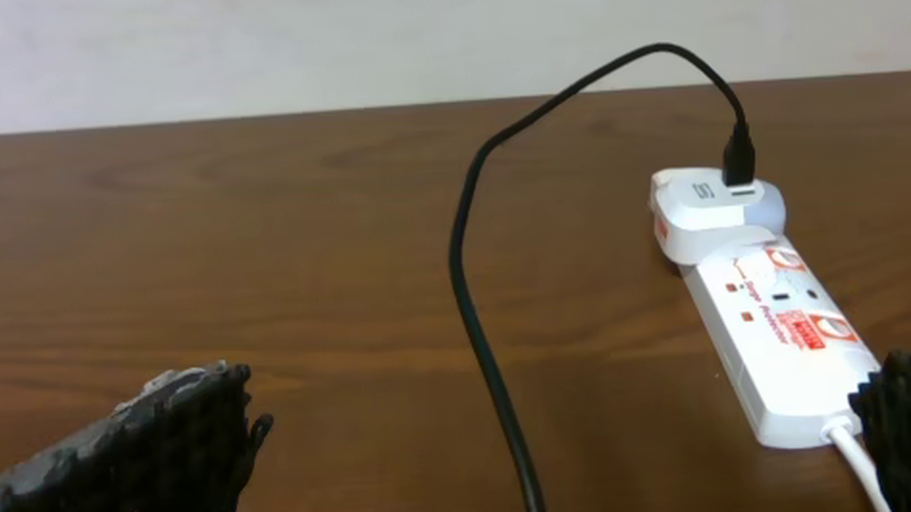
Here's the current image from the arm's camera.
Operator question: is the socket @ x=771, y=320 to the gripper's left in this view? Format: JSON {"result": false}
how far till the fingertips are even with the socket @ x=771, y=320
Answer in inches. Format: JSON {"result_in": 7.1}
